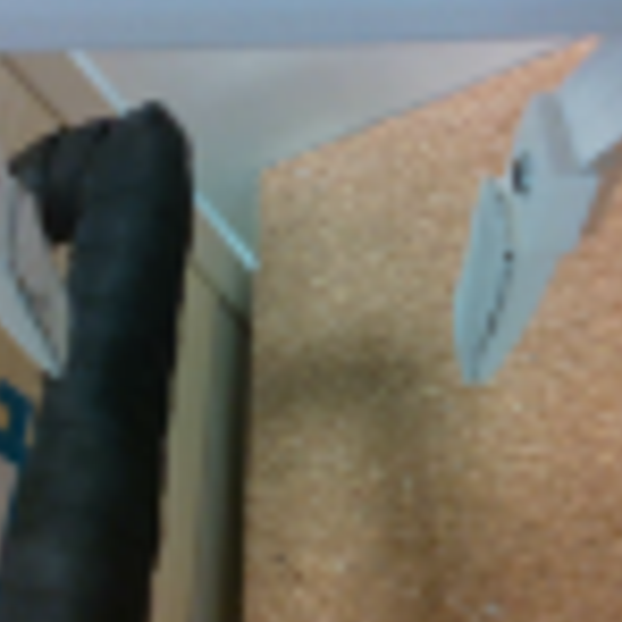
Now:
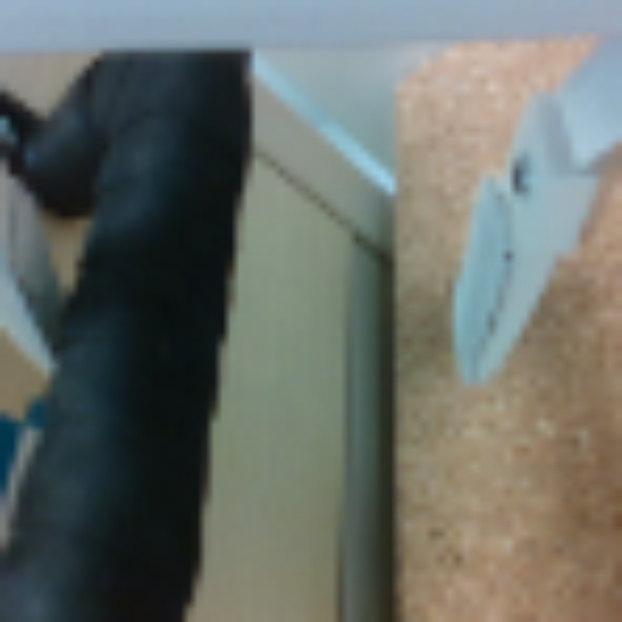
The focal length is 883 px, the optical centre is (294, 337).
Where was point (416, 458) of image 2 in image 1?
[264, 492]
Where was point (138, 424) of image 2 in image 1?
[122, 434]
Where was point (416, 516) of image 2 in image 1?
[262, 540]
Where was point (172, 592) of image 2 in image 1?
[143, 562]
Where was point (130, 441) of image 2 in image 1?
[116, 446]
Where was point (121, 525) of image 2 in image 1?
[112, 508]
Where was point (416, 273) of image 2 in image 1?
[272, 335]
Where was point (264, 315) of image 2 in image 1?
hidden
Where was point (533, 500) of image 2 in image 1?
[362, 530]
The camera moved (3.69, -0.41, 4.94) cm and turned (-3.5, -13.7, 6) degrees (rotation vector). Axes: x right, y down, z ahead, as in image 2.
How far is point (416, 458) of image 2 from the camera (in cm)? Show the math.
Same point in image 1: (264, 492)
Lens distortion: small
Corrected for the turn = (264, 492) rotated by (3.5, 13.7, -6) degrees = (491, 431)
Shift in x = 491 - 416 = 75 px
Pixels from centre = 491 - 294 = 197 px
Depth = (focal length × move right - pixels from centre × move ahead) / shift = (883 × 3.69 - 197 × 4.94) / 75 = (3258.27 - 973.18) / 75 = 2285.09 / 75 = 30.5 cm
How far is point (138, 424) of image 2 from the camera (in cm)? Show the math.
Same point in image 1: (122, 434)
Lens distortion: small
Corrected for the turn = (122, 434) rotated by (3.5, 13.7, -6) degrees = (343, 385)
Shift in x = 343 - 138 = 205 px
Pixels from centre = 343 - 294 = 49 px
Depth = (focal length × move right - pixels from centre × move ahead) / shift = (883 × 3.69 - 49 × 4.94) / 205 = (3258.27 - 242.06) / 205 = 3016.21 / 205 = 14.7 cm
